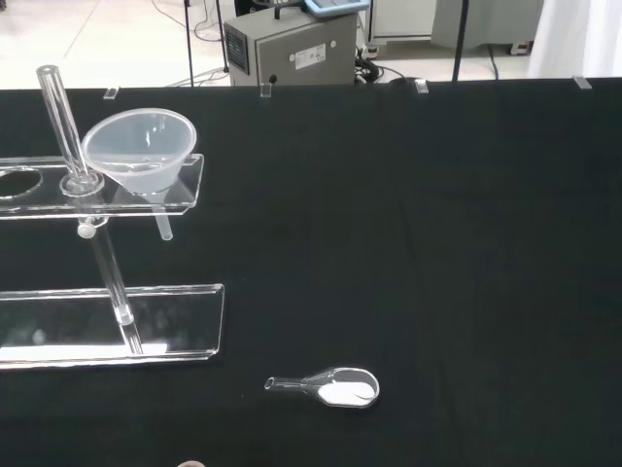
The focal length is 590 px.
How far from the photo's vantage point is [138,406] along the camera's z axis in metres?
0.552

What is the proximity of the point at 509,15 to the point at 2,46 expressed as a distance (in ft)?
7.085

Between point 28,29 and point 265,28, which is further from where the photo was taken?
point 28,29

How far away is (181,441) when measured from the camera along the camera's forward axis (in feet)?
1.725

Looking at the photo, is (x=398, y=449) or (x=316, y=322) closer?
(x=398, y=449)

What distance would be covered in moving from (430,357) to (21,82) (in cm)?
233.6

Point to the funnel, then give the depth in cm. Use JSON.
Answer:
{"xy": [140, 152], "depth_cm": 51.3}

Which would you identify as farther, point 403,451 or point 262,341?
point 262,341

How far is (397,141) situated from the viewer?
899 millimetres

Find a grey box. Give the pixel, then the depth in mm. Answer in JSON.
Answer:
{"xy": [292, 46], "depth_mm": 1807}

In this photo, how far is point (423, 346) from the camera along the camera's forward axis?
604 mm

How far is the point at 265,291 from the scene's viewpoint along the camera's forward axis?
2.174ft

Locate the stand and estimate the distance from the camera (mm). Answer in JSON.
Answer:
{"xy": [108, 322], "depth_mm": 628}

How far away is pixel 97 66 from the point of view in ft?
8.227

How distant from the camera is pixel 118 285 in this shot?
1.937ft

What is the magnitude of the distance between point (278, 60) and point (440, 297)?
1.319 metres

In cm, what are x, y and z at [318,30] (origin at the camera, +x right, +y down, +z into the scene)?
(1.4, -62.8, 183.7)

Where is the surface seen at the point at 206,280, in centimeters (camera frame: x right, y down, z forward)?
(-12.2, 5.3, 67.6)

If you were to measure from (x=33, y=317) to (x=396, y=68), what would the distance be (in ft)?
6.665

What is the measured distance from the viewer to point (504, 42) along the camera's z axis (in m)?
2.329
